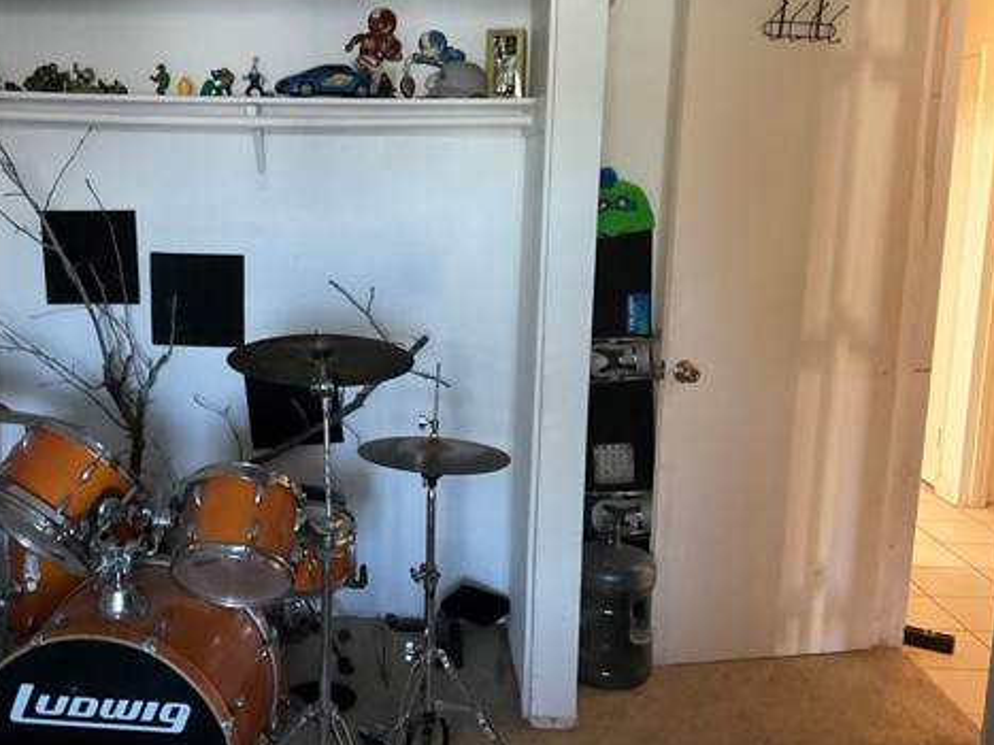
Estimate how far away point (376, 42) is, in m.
3.323
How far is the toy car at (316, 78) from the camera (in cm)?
336.4
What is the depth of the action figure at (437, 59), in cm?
335.8
